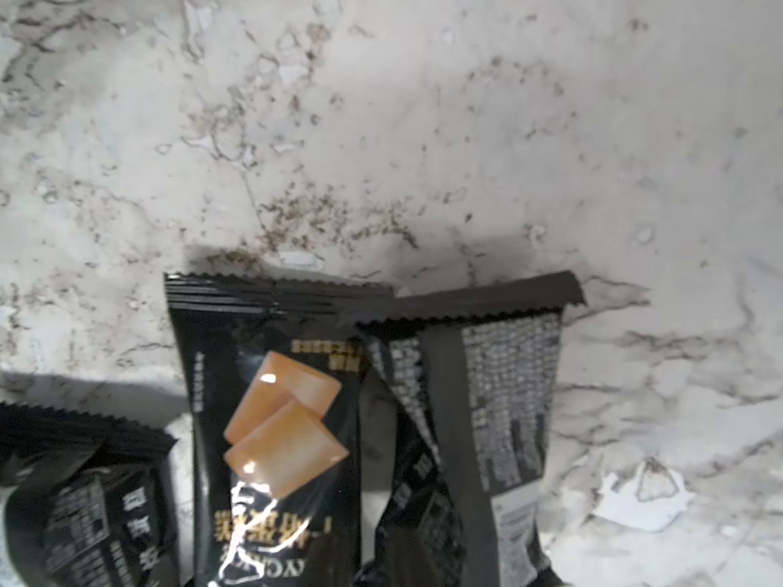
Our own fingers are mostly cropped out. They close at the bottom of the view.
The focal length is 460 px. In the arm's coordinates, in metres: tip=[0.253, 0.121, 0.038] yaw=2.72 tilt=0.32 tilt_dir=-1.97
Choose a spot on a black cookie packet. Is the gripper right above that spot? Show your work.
Black cookie packet: pixel (63, 514)
Going straight down, the gripper lands at: (357, 520)
Error right in the image ≈ -0.067 m
Error up in the image ≈ 0.005 m
Image right, in the arm's axes = (cos(yaw), sin(yaw)) = (cos(2.72), sin(2.72)) = (-0.912, 0.409)
Image up, in the arm's axes = (-sin(yaw), cos(yaw)) = (-0.409, -0.912)
Move = error right × image right + error up × image up = -0.067 × (-0.912, 0.409) + 0.005 × (-0.409, -0.912) = (0.059, -0.032) m
Target = tip + move = (0.253, 0.121) + (0.059, -0.032) = (0.312, 0.089) m
Distance to move = √(0.059² + (-0.032)²) = 0.067 m
Lined up (within 0.02 m)? 0.067 ≥ 0.02, so no
